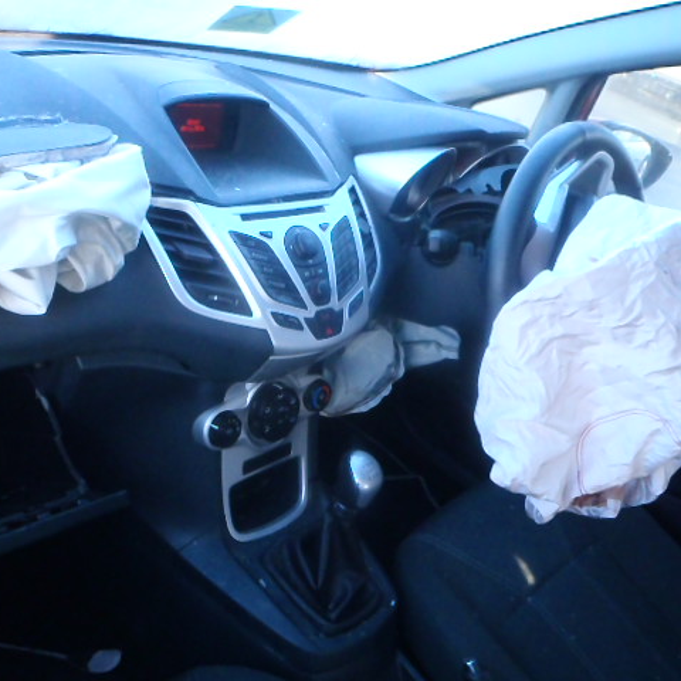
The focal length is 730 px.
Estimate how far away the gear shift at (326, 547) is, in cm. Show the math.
Edges: (345, 453), (345, 631)
Physical size: about 19.8 cm
Apparent size = 631 - 453 = 178 px
Distance from the camera = focal length * physical size / apparent size = 730 * 19.8 / 178 = 81.2 cm
